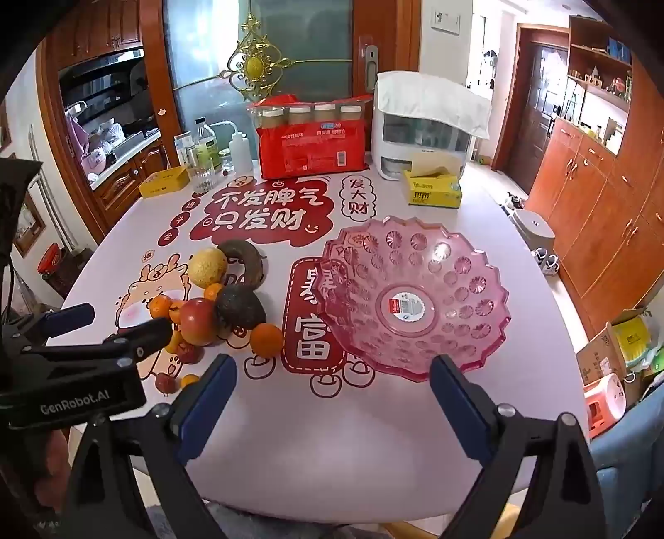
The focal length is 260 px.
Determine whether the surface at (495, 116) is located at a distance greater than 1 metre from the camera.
Yes

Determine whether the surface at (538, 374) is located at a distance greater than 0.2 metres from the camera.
Yes

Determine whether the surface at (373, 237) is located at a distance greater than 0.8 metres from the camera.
No

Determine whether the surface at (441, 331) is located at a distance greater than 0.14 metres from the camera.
Yes

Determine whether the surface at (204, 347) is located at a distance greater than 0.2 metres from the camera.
Yes

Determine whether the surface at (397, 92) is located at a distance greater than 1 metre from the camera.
No

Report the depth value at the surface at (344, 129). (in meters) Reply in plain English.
The surface at (344, 129) has a depth from the camera of 0.56 metres.

